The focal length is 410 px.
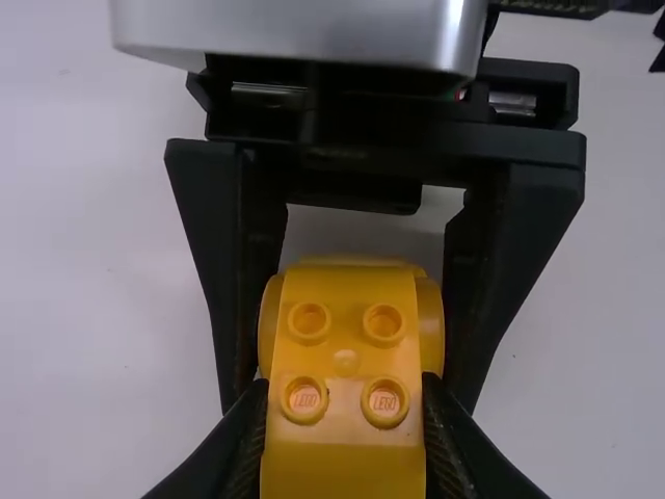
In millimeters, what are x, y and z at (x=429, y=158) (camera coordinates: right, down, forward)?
(22, -23, 99)

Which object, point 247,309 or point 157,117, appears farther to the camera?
point 157,117

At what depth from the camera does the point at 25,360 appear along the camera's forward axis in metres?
0.148

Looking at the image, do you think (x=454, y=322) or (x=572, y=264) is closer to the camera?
(x=454, y=322)

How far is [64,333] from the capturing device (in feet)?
0.501

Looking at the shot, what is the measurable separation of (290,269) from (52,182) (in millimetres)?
159

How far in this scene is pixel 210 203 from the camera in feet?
0.332

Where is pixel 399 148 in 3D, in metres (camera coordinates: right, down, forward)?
(0.014, -0.025, 0.095)

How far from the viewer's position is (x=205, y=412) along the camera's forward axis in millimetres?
136

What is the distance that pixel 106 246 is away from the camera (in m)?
0.173

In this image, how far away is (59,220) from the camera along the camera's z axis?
0.595 ft

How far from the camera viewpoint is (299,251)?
16.8 centimetres

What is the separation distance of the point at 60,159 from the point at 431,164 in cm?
19.3

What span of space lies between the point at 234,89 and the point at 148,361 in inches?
3.96

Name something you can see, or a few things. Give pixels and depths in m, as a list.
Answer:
- yellow block (348, 452): 0.078 m

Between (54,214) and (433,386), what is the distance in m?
0.185

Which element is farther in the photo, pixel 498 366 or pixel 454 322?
pixel 498 366

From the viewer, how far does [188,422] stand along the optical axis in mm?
134
